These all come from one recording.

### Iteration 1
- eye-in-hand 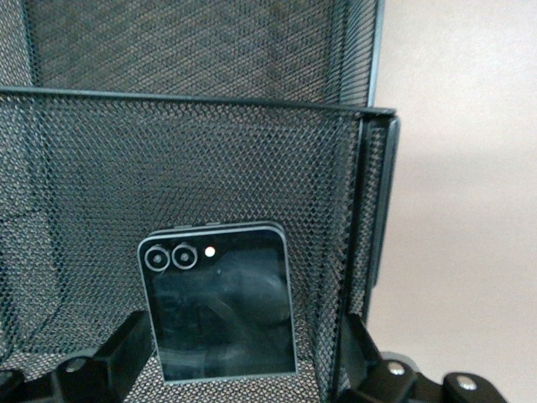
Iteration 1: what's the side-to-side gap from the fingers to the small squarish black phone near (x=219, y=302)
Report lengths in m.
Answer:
left 0.015 m

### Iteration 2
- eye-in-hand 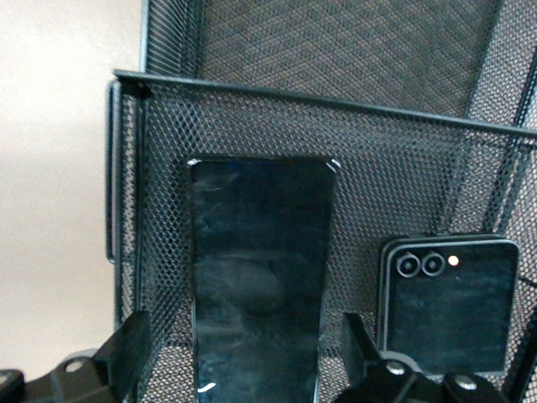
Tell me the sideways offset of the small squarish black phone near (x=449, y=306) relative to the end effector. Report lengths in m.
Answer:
right 0.110 m
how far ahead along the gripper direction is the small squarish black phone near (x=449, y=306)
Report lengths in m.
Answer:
~0.013 m
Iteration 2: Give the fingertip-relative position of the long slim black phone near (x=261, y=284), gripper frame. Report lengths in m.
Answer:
right 0.006 m, up 0.017 m, forward 0.004 m
